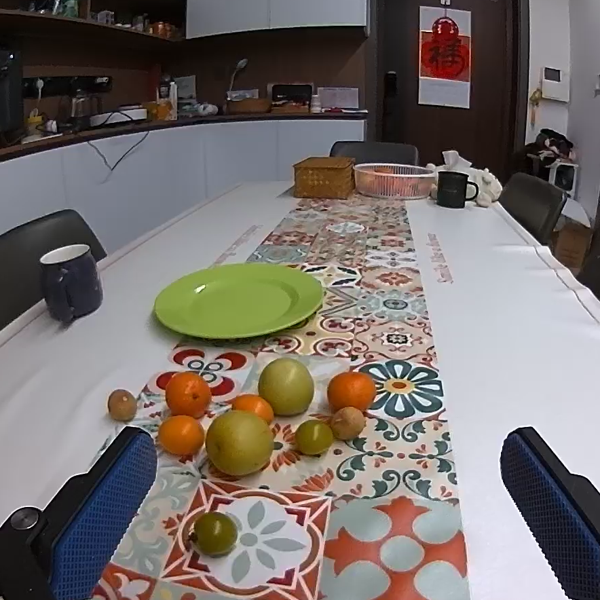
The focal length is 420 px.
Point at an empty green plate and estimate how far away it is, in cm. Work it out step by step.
Pixel: (238, 301)
Edge pixels: (153, 309), (324, 294)
Size in the image = √((324 - 153)² + (309 - 294)²) = 172 px
Physical size ≈ 21.8 cm
Distance = focal length · physical size / size in the image = 420 · 21.8 / 172 = 53.2 cm
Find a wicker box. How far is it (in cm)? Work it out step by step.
Pixel: (323, 177)
Edge pixels: (294, 178), (353, 178)
Size in the image = 353 - 294 = 59 px
Physical size ≈ 17.1 cm
Distance = focal length · physical size / size in the image = 420 · 17.1 / 59 = 121.7 cm
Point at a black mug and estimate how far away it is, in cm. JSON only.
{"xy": [453, 189], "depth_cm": 108.4}
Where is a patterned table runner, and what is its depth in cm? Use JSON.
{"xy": [391, 544], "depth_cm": 23.7}
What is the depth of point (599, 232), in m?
1.79
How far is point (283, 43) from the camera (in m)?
2.12
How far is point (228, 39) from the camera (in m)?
2.01
